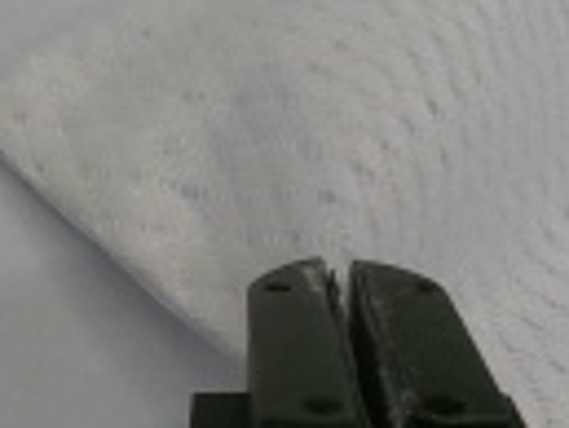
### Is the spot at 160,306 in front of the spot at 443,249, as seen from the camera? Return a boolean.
true

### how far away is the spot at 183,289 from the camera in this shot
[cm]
approx. 12.1 cm

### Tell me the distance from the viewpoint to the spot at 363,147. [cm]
approx. 14.5 cm

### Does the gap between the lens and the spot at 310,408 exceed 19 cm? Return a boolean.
false

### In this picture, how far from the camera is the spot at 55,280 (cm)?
approx. 13.1 cm

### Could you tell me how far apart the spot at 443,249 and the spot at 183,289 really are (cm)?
approx. 4.5 cm

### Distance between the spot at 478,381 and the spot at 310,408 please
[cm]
approx. 1.6 cm

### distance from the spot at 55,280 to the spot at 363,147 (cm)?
approx. 4.9 cm

